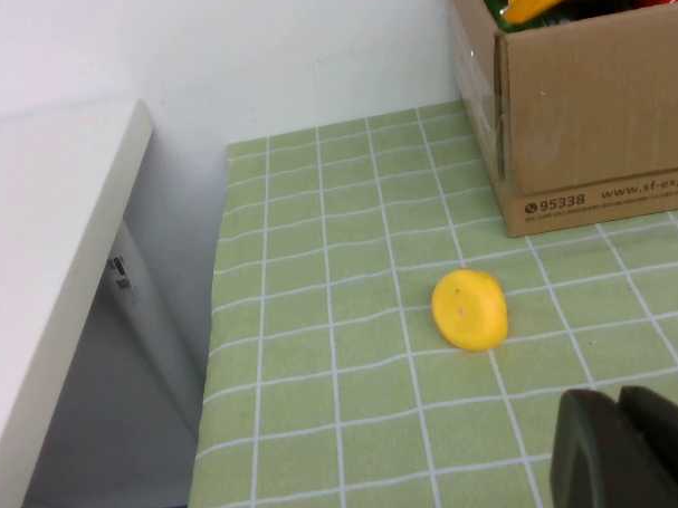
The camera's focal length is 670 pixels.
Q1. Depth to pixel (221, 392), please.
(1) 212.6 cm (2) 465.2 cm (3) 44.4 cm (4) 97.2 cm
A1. 3

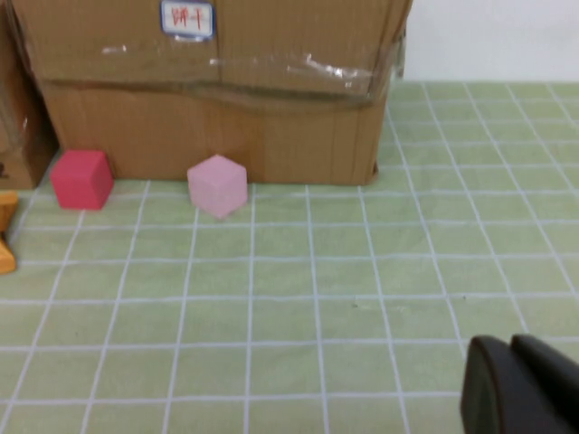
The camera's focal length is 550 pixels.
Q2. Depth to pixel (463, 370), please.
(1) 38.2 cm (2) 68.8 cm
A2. 1

